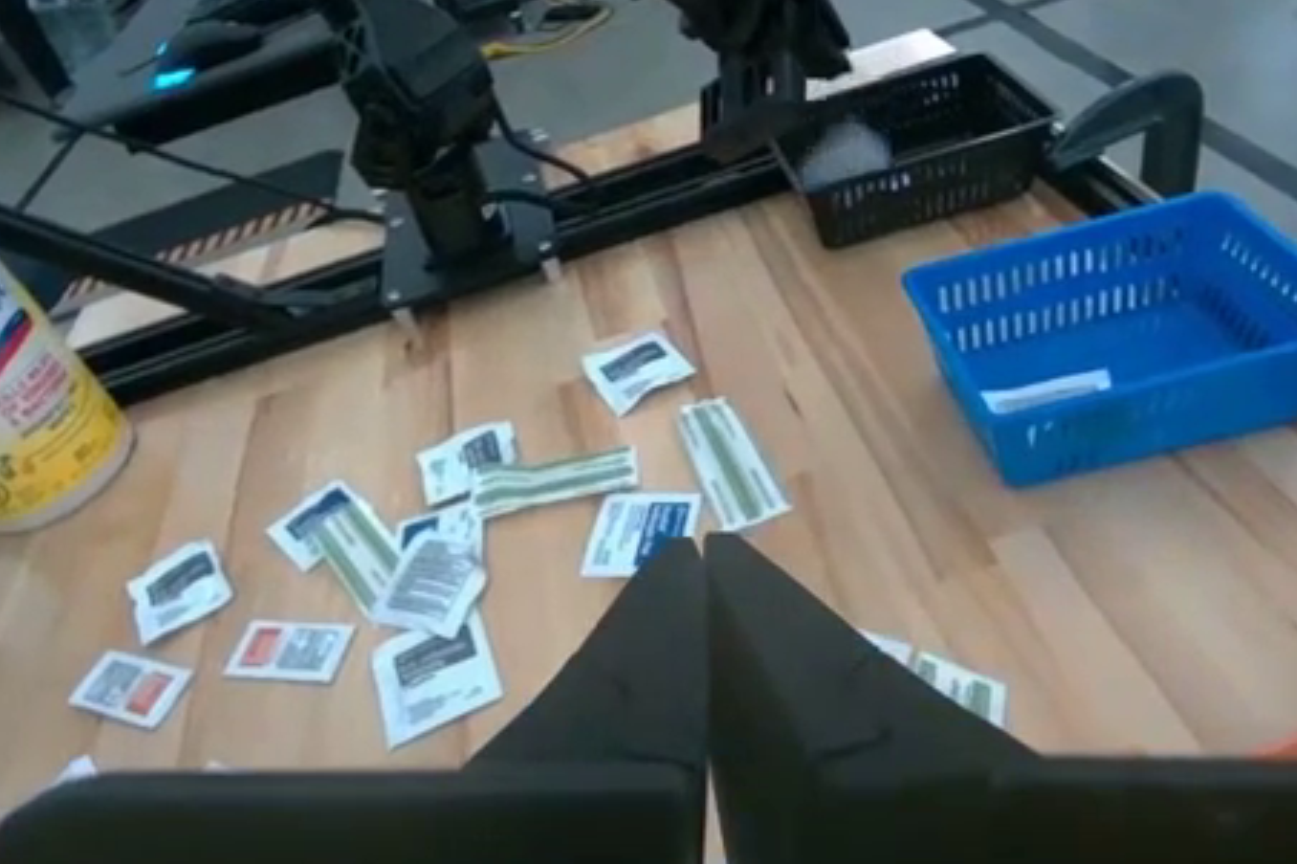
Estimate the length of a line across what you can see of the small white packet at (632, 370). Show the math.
Physical size ≈ 5.0 cm
Opposite edges: (598, 390), (673, 347)
Size in the image = √((673 - 598)² + (390 - 347)²) = 86 px
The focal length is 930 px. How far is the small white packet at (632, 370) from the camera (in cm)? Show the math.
Distance from the camera = focal length × physical size / size in the image = 930 × 5.0 / 86 = 54.1 cm
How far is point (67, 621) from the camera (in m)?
0.504
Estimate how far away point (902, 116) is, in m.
0.615
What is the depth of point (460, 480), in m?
0.499
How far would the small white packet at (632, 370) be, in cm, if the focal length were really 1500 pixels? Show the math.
Distance from the camera = focal length × physical size / size in the image = 1500 × 5.0 / 86 = 87.2 cm
